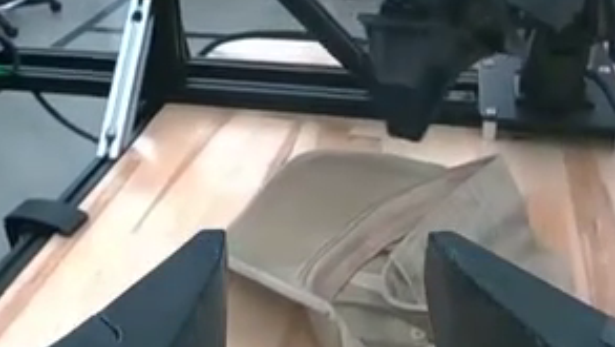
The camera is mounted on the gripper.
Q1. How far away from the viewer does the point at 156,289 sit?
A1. 8.2 cm.

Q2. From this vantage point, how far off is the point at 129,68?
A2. 60.1 cm.

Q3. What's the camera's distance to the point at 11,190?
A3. 205.6 cm.

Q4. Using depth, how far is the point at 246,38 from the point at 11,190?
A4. 154.5 cm.

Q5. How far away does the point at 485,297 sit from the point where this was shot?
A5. 8.5 cm.

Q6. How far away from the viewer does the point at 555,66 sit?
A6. 58.1 cm.

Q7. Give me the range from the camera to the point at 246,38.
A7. 78.0 cm.

